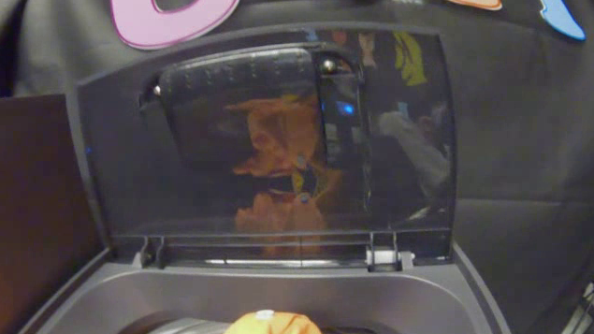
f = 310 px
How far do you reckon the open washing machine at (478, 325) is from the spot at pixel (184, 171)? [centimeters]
about 27.3 centimeters
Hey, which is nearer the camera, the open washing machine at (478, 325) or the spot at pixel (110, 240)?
the open washing machine at (478, 325)
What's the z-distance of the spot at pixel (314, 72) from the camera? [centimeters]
about 23.0 centimeters
